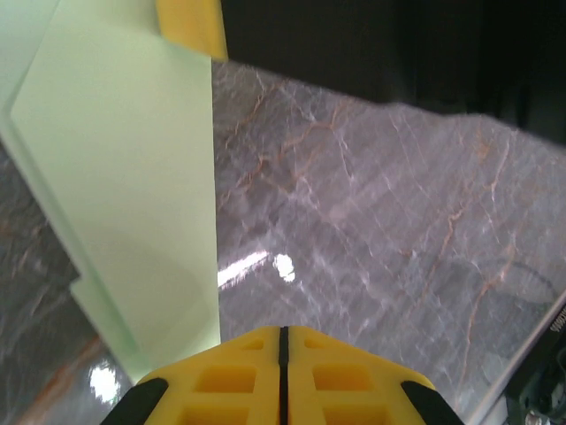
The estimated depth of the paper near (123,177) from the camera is 3.7 in.
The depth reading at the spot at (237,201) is 4.5 in.
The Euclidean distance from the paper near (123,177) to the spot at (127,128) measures 0.5 in.
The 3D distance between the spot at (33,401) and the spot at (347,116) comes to 5.3 in.
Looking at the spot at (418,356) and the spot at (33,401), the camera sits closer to the spot at (33,401).
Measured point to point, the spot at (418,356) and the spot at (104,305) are 6.4 in apart.
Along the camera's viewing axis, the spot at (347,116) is 5.4 in out.
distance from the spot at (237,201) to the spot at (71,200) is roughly 1.9 in
